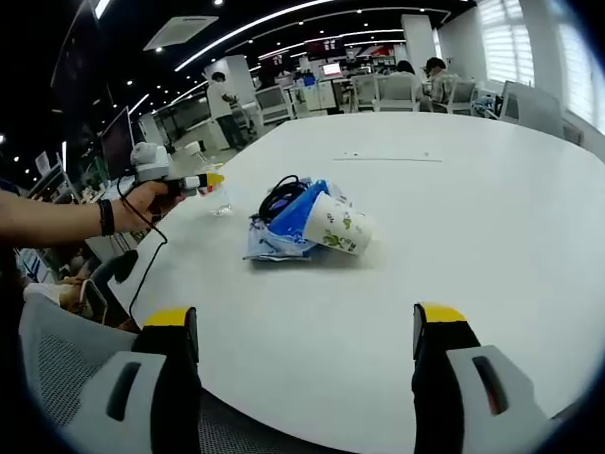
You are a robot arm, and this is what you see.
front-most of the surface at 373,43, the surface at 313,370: surface at 313,370
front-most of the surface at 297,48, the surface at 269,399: surface at 269,399
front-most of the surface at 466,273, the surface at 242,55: surface at 466,273
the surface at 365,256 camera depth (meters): 0.280
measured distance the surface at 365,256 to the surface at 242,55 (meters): 6.527
